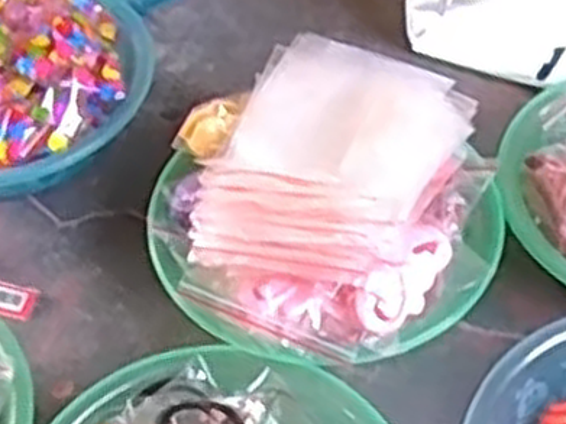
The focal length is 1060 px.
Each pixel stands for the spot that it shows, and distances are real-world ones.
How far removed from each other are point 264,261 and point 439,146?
14.5 centimetres

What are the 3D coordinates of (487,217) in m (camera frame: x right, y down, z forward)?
(0.141, 0.004, 0.740)

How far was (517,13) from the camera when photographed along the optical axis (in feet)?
2.916

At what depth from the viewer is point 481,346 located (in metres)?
0.754

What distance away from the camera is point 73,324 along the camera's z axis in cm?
77.5

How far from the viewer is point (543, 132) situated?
79.5cm

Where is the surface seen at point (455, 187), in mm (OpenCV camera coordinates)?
(119, -17, 742)

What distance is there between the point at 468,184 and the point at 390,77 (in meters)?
0.094

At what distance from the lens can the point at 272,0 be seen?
3.319 ft

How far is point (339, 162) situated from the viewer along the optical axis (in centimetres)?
69.3

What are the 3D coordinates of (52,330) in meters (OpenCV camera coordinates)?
(-0.168, 0.086, 0.771)

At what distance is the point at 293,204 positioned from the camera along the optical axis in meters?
0.638

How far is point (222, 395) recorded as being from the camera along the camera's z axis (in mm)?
659

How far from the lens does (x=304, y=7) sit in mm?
1002
